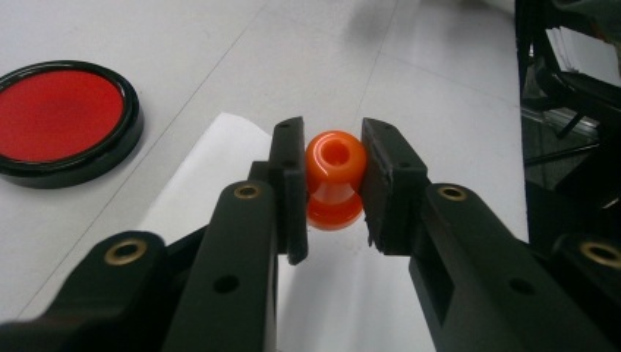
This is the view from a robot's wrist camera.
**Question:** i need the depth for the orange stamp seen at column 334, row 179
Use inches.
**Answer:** I'd estimate 3.8 inches.

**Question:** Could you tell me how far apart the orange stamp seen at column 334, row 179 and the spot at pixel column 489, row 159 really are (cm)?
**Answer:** Looks like 14.4 centimetres.

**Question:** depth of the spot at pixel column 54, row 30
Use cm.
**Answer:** I'd estimate 18.9 centimetres.

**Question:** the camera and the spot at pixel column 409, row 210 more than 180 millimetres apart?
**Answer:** No

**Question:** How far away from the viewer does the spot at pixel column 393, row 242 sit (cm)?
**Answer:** I'd estimate 8.4 centimetres.

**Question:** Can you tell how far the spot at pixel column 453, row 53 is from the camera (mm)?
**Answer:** Estimated at 245 millimetres.

